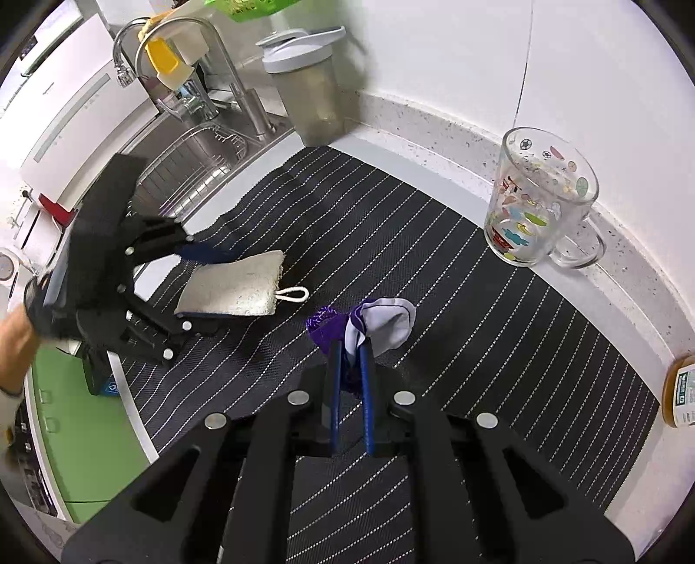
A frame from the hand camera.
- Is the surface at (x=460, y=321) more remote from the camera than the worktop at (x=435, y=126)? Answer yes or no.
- No
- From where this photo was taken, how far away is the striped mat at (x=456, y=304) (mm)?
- It's 226 mm away.
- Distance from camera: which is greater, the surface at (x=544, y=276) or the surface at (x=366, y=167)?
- The surface at (x=366, y=167), by depth.
